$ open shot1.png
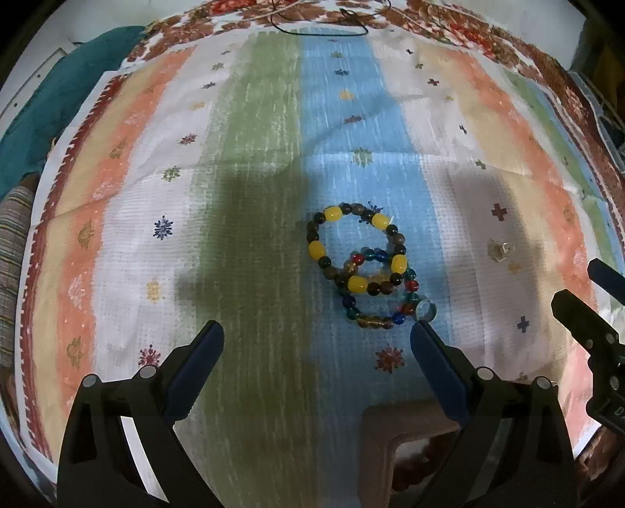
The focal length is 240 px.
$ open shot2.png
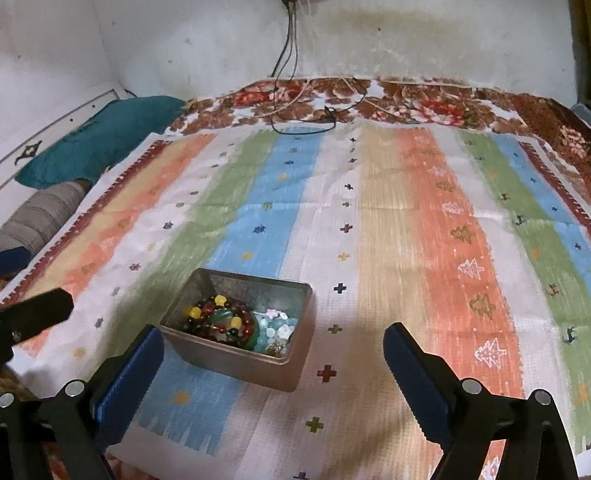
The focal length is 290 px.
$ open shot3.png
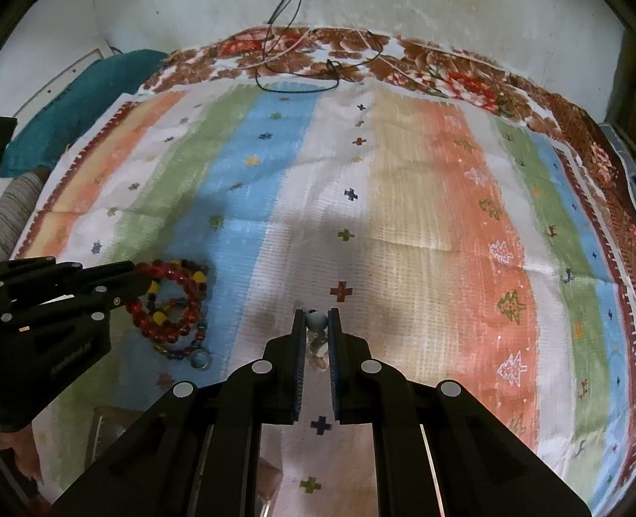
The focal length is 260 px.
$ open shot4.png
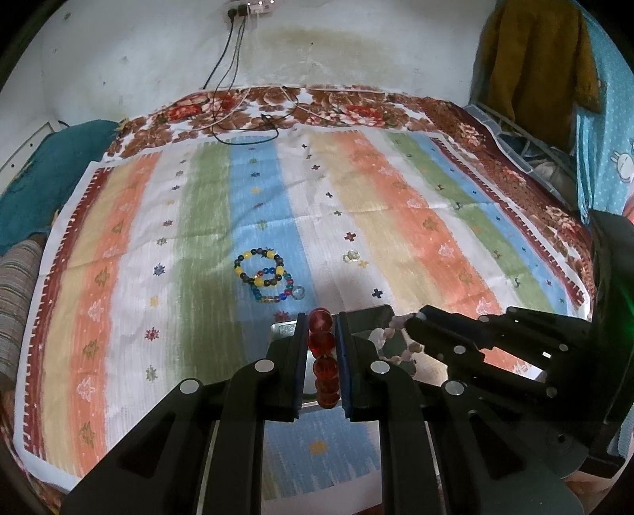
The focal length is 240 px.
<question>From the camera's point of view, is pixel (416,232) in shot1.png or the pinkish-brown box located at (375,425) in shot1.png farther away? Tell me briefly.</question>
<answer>Pixel (416,232) in shot1.png, it's more distant.</answer>
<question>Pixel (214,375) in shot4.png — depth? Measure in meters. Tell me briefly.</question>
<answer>Roughly 0.251 m from the viewpoint.</answer>
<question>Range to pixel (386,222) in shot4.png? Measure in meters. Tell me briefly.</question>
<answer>0.454 m from the camera.</answer>
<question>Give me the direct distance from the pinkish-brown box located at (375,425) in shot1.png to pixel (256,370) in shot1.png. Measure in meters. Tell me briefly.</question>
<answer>Estimated: 0.096 m.</answer>
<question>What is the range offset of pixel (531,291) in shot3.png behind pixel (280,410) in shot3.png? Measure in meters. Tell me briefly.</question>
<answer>Around 0.156 m deeper.</answer>
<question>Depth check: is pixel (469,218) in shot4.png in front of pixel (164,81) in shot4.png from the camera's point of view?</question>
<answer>yes</answer>
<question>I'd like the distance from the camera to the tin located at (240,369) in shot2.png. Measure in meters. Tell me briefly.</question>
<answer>Approximately 0.253 m.</answer>
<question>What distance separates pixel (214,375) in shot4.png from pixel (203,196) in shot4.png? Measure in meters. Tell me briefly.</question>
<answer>Approximately 0.359 m.</answer>
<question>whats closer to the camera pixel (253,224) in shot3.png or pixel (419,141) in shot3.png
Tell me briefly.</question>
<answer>Pixel (253,224) in shot3.png, by the look of it.</answer>
